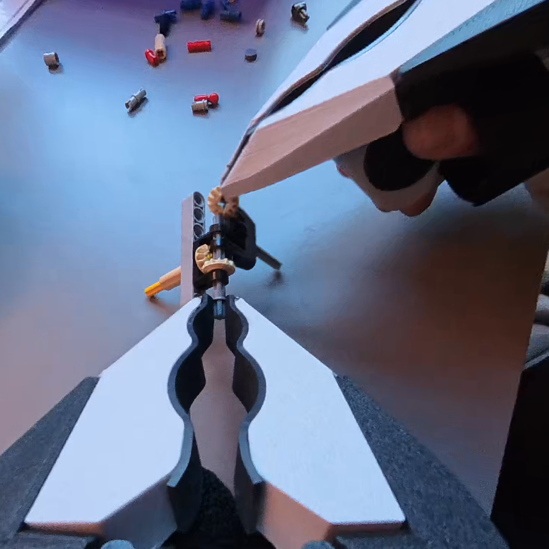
Estimate the distance from the camera to the spot at pixel (273,400). (in centimetres) Spell it out.
Nine centimetres.
Find the depth of the spot at pixel (245,492). (in centimetres) Spell it out.
Seven centimetres.
How far away does the spot at pixel (338,185) sit from the point where this was shot, in centimetres? Spell it out.
Twenty-two centimetres.
